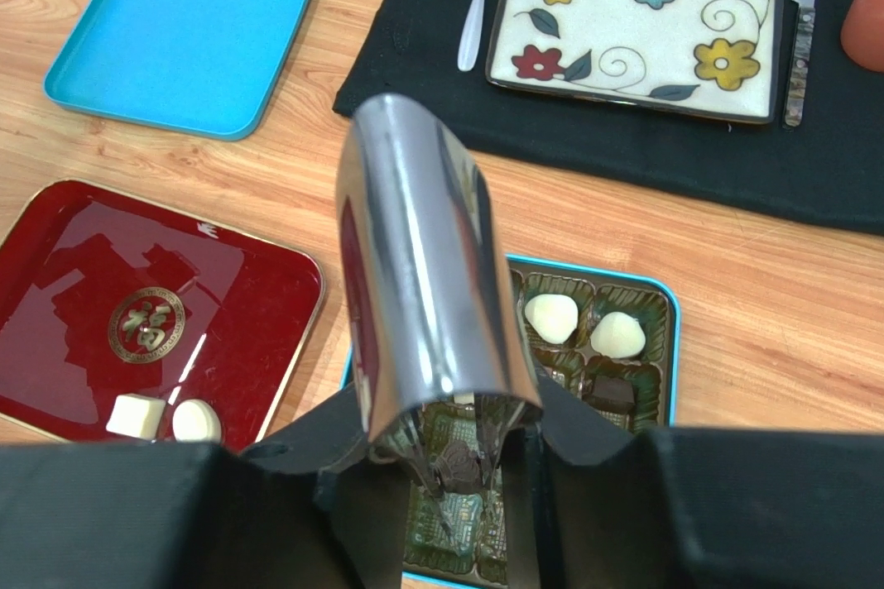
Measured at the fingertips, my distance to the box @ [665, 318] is 0.199 m.
